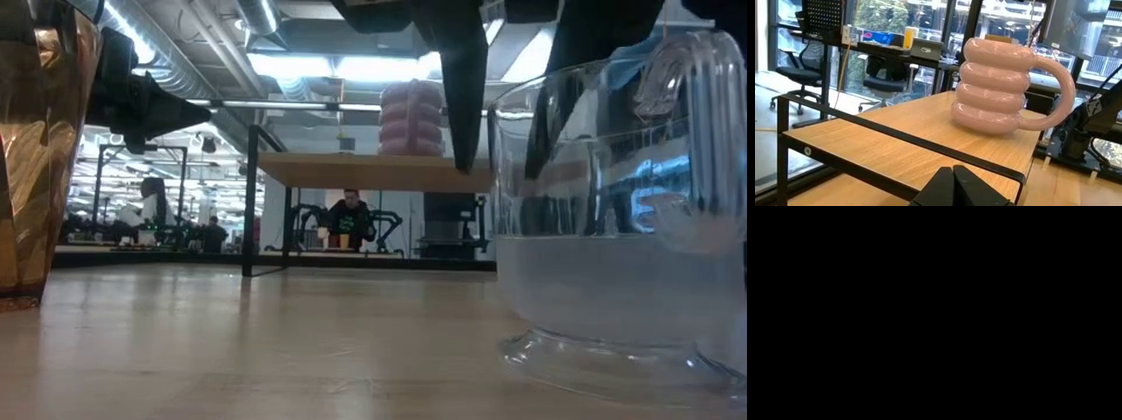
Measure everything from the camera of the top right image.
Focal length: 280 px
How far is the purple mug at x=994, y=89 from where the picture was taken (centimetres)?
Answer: 30.8
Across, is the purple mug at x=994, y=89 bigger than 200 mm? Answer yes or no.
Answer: no
